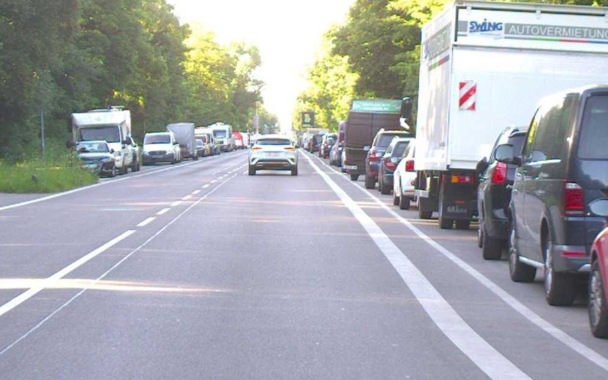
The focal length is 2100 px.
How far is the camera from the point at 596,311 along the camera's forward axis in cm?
1880

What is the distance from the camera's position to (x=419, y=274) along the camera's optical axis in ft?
75.1

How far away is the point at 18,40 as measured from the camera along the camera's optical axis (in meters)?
74.7

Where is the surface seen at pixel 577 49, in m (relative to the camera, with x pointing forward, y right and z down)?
(31.52, 4.09, -2.09)

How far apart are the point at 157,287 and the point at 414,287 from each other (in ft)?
8.69

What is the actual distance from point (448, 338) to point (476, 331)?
0.67 m

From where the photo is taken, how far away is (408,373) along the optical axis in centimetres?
1365

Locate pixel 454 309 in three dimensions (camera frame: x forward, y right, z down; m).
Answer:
(18.60, 1.33, 1.05)

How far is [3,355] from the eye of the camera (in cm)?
1432

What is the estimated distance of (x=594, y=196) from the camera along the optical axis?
18.0 meters

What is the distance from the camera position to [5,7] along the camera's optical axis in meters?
77.0

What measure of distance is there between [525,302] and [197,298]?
9.87ft

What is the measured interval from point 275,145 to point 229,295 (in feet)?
185

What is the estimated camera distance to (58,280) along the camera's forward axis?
20.9m

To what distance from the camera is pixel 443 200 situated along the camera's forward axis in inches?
1479

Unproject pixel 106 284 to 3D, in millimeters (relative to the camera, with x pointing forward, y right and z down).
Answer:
(20812, -1961, 928)
